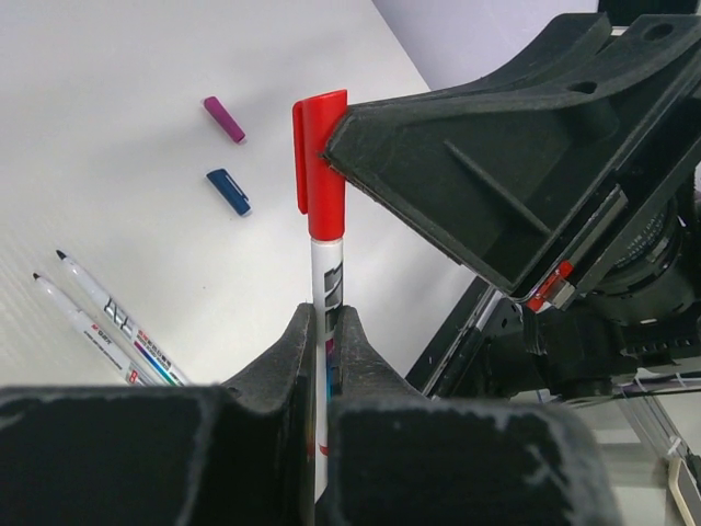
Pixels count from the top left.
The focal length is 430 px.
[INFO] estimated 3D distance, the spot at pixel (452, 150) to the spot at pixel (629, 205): 0.068 metres
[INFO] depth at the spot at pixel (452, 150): 0.123 metres
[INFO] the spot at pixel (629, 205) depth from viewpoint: 0.142 metres
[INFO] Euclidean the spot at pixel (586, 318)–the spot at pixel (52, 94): 0.452 metres
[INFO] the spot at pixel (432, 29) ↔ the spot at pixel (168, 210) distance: 0.498 metres
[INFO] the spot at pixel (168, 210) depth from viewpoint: 0.312 metres
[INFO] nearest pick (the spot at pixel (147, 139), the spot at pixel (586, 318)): The spot at pixel (147, 139)
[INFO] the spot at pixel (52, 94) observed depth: 0.287 metres
